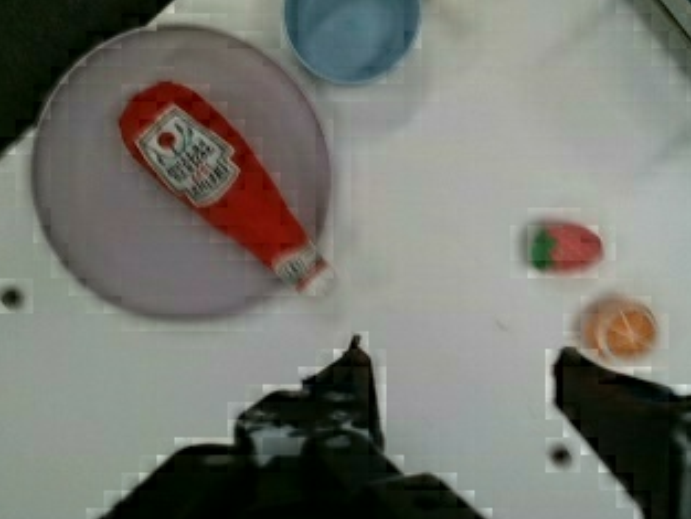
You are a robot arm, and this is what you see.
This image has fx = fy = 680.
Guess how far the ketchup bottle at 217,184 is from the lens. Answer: 52.2 centimetres.
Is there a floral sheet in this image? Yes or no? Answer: No.
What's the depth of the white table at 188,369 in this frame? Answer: 57.8 centimetres.
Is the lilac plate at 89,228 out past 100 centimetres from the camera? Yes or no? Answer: No.
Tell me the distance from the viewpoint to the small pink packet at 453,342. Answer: Small pink packet not found.
